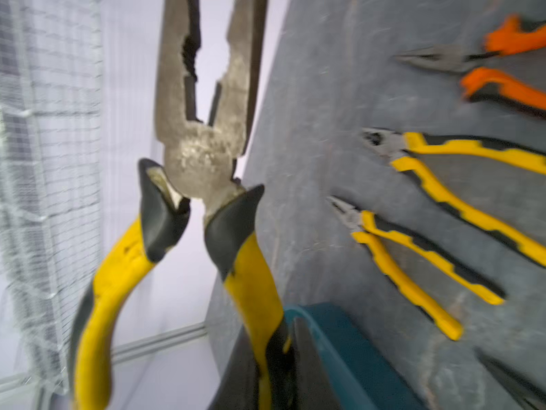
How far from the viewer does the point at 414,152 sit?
0.220 meters

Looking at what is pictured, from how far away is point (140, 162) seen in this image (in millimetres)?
73

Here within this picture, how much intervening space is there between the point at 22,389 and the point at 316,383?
0.845 m

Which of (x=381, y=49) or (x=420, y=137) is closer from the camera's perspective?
(x=420, y=137)

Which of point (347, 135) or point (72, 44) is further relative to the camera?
point (72, 44)

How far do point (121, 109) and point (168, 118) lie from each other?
417 mm

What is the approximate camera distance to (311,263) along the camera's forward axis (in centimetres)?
34.1

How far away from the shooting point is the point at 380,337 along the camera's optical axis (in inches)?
10.08

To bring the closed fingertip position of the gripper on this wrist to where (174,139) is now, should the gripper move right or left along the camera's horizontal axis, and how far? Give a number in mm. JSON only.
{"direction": "left", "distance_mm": 28}

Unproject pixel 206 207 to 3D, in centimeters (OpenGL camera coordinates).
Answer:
(-1.9, -0.1, -6.7)

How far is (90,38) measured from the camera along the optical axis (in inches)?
13.12

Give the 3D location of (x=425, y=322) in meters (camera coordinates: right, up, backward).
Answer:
(0.142, -0.102, -0.219)

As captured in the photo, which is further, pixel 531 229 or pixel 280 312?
pixel 531 229

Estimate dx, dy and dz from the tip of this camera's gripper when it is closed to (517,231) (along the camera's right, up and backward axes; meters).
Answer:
(0.171, 0.032, -0.067)

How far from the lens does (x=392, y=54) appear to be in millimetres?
244

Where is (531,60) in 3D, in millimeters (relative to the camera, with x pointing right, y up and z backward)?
(180, 95, -164)

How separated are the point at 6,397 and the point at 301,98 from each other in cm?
87.7

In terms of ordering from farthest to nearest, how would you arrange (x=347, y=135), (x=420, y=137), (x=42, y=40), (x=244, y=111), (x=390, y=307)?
(x=42, y=40) > (x=347, y=135) > (x=390, y=307) > (x=420, y=137) > (x=244, y=111)

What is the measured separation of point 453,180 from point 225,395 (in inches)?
9.01

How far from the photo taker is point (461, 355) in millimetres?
198

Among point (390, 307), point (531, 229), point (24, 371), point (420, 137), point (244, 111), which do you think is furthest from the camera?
point (24, 371)

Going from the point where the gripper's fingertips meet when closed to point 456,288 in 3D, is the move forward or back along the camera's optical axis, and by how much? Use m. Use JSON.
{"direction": "forward", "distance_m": 0.105}

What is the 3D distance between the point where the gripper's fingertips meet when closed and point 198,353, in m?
0.770

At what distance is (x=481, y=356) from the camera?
0.613 ft

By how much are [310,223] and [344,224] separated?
6.0cm

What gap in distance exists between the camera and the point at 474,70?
0.594ft

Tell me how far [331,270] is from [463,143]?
0.634ft
